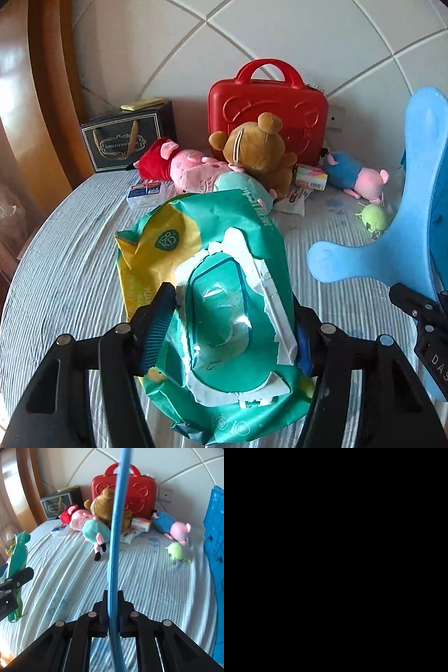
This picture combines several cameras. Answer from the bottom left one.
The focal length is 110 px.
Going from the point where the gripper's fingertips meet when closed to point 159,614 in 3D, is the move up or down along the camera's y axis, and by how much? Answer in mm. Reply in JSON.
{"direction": "down", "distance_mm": 94}

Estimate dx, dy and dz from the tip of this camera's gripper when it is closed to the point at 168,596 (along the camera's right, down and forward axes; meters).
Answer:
(0.155, 0.056, 0.126)

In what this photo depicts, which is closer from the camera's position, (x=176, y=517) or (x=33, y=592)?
(x=33, y=592)

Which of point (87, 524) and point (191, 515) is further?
point (191, 515)

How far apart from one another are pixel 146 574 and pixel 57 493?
0.625 m

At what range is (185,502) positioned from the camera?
1.450 ft

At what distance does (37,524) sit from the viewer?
694 mm

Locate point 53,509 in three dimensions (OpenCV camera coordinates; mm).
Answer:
(-380, -331, 559)

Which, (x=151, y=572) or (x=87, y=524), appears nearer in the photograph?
(x=151, y=572)

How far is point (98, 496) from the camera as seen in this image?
33.4 centimetres

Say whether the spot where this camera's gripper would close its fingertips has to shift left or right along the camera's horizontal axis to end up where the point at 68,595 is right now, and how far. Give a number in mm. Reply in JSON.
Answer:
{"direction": "left", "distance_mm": 129}

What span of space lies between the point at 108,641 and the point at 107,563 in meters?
0.228

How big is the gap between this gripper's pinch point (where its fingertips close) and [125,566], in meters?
0.206

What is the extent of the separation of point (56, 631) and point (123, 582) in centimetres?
25.8

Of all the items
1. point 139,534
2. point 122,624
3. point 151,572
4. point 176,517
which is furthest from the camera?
point 176,517

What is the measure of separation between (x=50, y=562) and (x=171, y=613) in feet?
1.448

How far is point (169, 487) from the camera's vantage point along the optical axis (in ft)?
1.378

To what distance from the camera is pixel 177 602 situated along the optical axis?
237mm

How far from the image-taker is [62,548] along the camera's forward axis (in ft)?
1.340

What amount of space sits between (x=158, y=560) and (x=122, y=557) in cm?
12.6

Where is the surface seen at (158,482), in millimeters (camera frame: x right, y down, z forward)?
(248, -428, 425)

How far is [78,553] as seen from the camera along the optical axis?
0.380 meters

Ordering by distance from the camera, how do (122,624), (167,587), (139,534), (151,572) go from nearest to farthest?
(122,624) < (167,587) < (151,572) < (139,534)

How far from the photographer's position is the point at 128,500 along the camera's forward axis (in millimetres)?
409

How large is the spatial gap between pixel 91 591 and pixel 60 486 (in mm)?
750

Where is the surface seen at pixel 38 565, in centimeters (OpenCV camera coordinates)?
(-30.4, 1.8, 36.1)

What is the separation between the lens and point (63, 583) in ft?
0.984
